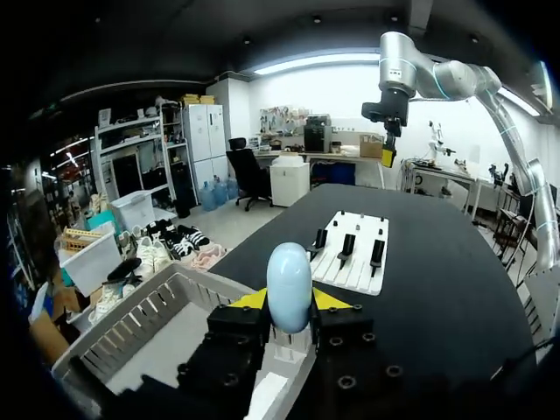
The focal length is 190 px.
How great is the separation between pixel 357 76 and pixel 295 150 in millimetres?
1877

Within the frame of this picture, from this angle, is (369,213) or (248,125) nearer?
(369,213)

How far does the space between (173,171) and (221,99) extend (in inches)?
72.93

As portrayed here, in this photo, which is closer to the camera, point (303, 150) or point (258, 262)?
point (258, 262)

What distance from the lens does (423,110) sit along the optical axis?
2.08 metres

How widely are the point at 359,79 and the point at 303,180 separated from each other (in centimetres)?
217.8

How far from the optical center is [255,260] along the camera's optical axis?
14.61 inches

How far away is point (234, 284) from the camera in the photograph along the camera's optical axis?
197 mm

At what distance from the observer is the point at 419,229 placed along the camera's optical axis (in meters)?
0.44

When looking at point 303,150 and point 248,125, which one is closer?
point 303,150

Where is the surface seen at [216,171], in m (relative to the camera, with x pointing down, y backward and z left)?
(-0.952, -3.268, 1.472)

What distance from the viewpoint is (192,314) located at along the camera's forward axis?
0.770 ft

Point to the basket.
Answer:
(132, 326)

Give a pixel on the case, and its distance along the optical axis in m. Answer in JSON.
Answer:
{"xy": [289, 287], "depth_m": 0.082}

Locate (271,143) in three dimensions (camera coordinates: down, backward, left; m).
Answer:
(-1.537, -3.481, 0.425)

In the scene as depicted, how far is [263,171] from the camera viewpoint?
2.70 metres

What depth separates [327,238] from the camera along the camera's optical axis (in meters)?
0.42

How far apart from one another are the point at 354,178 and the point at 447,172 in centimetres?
164.7

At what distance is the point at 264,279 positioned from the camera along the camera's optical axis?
318mm
